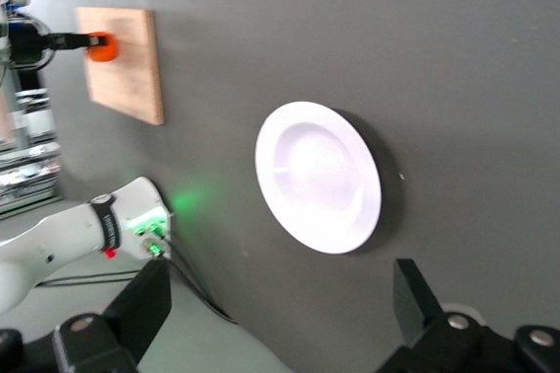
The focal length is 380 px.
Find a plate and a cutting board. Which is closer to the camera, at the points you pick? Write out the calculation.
Plate: at (315, 166), depth ≈ 55.2 cm
Cutting board: at (124, 84), depth ≈ 86.6 cm
Comparison: 55.2 < 86.6
Answer: plate
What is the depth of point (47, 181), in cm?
153.8
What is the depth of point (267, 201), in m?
0.602
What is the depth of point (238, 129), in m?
0.660
